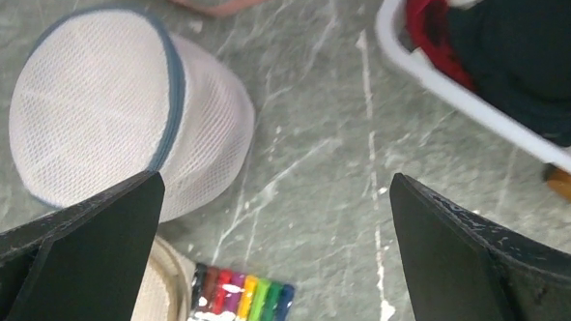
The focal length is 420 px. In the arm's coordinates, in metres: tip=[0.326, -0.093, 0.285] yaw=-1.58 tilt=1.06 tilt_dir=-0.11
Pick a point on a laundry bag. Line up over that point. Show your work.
Laundry bag: pixel (129, 104)
Going straight down, the gripper lands at: (235, 192)
Error right in the picture: about -0.086 m
Error up in the picture: about 0.060 m
Picture right, in the arm's axes = (cos(yaw), sin(yaw)) = (cos(-1.58), sin(-1.58)) = (-0.009, -1.000)
Picture up, in the arm's axes = (-sin(yaw), cos(yaw)) = (1.000, -0.009)
Move = error right * picture right + error up * picture up = -0.086 * (-0.009, -1.000) + 0.060 * (1.000, -0.009) = (0.061, 0.085) m
New position = tip + move = (0.326, -0.093) + (0.061, 0.085) = (0.387, -0.008) m
Distance to move = sqrt(0.061^2 + 0.085^2) = 0.105 m
Lined up to begin with (within 0.02 m)? 0.105 >= 0.02, so no
